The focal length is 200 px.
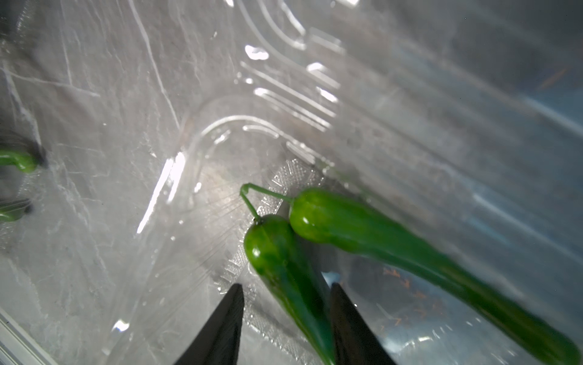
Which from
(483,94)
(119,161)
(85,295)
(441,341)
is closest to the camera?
(483,94)

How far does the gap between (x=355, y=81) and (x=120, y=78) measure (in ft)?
0.420

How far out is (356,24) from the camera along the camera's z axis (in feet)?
0.293

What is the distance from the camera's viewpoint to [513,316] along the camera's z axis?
9.2 centimetres

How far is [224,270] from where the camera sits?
4.85 inches

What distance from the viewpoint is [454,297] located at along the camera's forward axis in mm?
99

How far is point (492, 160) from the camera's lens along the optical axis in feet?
0.287

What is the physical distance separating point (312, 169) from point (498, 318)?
0.106 m

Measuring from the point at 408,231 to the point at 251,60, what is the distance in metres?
0.107

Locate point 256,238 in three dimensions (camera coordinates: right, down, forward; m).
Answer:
(-0.013, 0.025, 0.091)

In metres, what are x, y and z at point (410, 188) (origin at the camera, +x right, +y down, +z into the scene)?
(0.059, 0.004, 0.096)

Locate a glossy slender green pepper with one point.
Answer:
(272, 249)

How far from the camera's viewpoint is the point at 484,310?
0.094m

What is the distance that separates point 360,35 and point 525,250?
11.5cm

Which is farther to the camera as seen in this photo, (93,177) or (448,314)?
(93,177)

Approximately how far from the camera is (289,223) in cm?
9.7

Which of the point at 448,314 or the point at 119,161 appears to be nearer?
the point at 448,314

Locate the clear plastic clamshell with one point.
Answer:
[221,132]

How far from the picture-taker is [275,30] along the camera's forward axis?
0.096 metres
